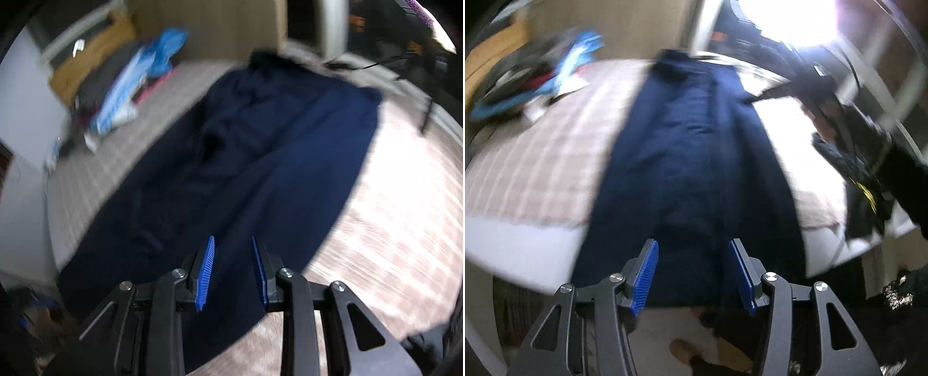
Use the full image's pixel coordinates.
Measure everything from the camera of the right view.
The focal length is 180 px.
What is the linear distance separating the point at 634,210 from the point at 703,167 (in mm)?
104

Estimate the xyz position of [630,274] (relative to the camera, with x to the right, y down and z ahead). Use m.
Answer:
(-0.031, 0.039, 0.077)

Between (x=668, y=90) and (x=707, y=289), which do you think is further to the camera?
(x=668, y=90)

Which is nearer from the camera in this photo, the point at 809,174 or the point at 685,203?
the point at 685,203

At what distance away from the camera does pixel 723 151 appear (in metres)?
0.26

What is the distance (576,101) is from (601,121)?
0.372ft

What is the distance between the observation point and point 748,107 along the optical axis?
339 millimetres

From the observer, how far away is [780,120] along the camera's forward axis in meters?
0.39

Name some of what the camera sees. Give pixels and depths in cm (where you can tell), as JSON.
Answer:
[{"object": "checked bedspread", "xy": [532, 162]}, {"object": "navy garment", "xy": [691, 162], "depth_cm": 23.1}]

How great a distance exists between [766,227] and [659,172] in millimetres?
151

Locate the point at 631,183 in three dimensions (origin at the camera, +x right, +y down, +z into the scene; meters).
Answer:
(-0.073, -0.014, 0.199)

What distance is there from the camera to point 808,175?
0.984 feet

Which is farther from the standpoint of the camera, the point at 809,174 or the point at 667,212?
the point at 809,174

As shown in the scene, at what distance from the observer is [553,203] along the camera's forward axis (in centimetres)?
16.8

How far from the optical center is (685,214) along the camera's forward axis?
0.20 meters

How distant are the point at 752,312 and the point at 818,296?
3.1 cm

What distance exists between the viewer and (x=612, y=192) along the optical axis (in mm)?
189

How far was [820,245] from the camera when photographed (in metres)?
0.23
